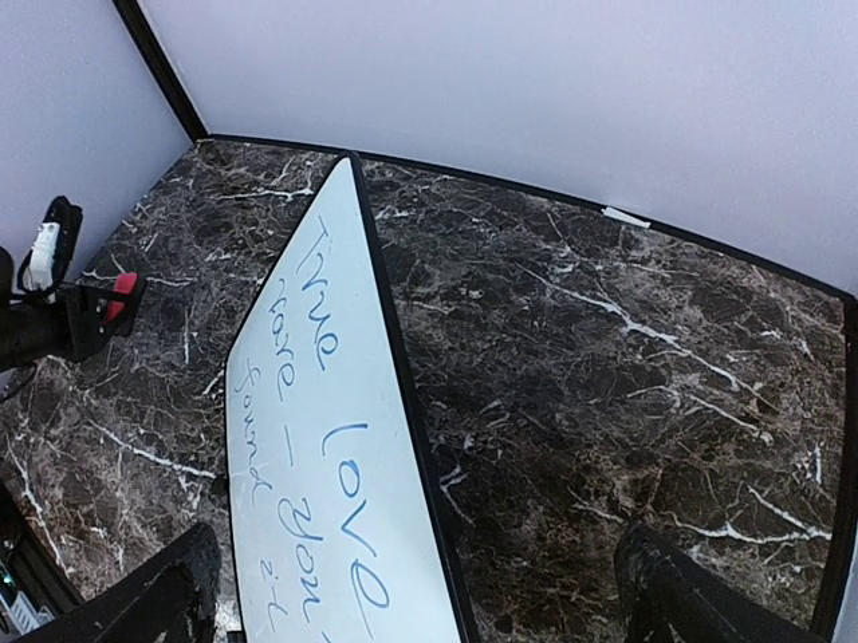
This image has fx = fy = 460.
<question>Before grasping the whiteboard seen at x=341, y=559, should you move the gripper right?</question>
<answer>No</answer>
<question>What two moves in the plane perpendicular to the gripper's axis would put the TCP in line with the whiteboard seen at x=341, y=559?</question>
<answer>3.9 centimetres to the left, then 11.2 centimetres down</answer>
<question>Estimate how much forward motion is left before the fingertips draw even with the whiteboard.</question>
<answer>7.5 centimetres</answer>
